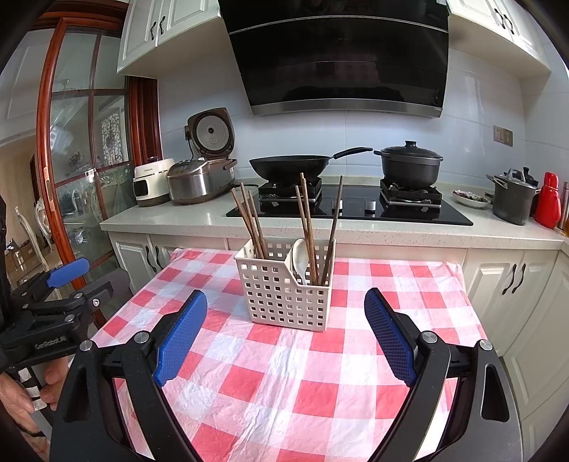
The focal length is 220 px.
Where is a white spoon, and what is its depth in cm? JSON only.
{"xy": [299, 247], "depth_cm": 37.7}
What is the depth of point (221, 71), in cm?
94.8
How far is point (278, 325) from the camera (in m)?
0.378
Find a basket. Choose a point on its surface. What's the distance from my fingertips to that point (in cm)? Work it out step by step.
Where the fingertips would meet: pixel (287, 295), depth ≈ 12.9 cm
Basket: pixel (277, 299), depth ≈ 34.8 cm
Ahead = object depth - fingertip depth = 34.8 - 12.9 = 21.9 cm
Right of the fingertips ≈ -1.4 cm
Down from the fingertips ≈ 6.8 cm
Total distance = √(ahead² + right² + down²) = √(21.9² + (-1.4)² + 6.8²) = 23.0 cm
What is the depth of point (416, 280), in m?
0.456
